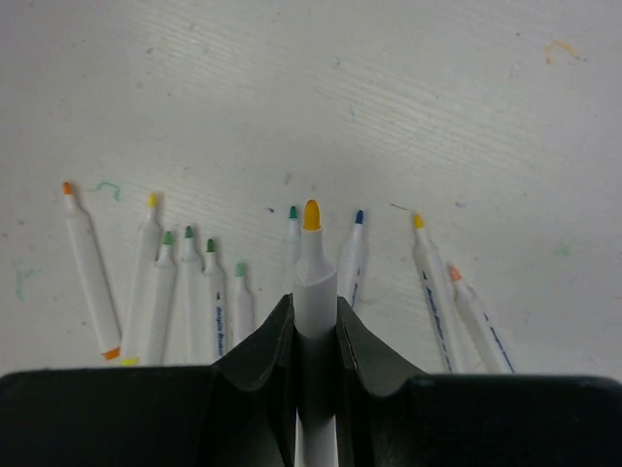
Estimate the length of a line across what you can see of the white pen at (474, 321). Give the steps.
Actual size ~ 1.7 cm
Endpoints: (465, 326), (491, 313)
Apparent size = sqrt((491 - 465)**2 + (326 - 313)**2) = 29 px
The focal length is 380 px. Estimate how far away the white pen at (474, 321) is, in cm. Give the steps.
Distance = focal length * actual size / apparent size = 380 * 1.7 / 29 = 22.3 cm
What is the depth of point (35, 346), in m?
0.25
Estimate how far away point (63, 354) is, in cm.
25.3
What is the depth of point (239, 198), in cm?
21.8
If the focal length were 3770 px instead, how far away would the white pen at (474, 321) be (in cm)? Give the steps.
Distance = focal length * actual size / apparent size = 3770 * 1.7 / 29 = 221.0 cm
